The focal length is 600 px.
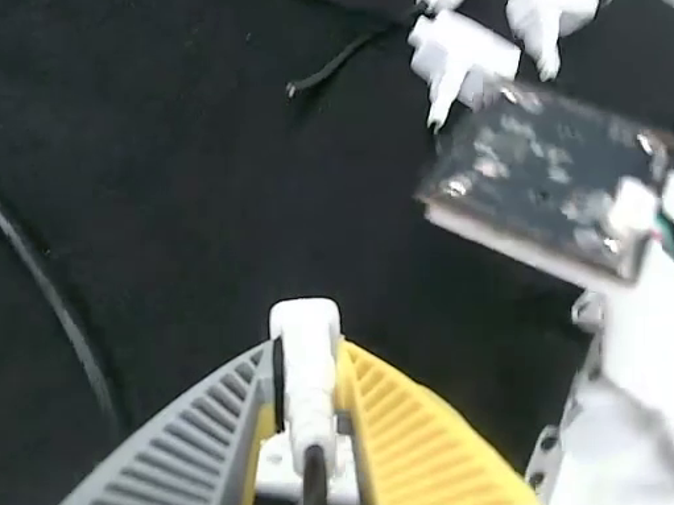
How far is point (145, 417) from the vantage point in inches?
8.13

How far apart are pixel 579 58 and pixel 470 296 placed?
20.0cm

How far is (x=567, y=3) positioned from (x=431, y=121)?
0.135 meters

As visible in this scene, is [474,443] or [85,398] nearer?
[474,443]

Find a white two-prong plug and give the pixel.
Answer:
(304, 355)

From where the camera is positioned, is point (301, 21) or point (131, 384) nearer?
point (131, 384)

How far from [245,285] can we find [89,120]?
0.089 meters

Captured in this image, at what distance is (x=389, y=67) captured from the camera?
1.032 feet

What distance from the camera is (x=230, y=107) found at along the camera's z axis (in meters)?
0.264

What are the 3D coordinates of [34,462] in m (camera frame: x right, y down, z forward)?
(-0.095, 0.066, 0.189)

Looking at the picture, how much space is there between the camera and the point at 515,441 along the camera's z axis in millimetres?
267

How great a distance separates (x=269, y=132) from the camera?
0.269 meters

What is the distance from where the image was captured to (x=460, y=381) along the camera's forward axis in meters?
0.266

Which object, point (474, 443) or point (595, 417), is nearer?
point (474, 443)

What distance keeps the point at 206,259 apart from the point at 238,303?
0.071ft

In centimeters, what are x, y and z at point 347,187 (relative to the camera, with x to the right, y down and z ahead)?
(0.5, -3.0, 27.7)

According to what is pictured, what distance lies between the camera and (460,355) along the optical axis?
0.271m

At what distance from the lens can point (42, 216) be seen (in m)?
0.215
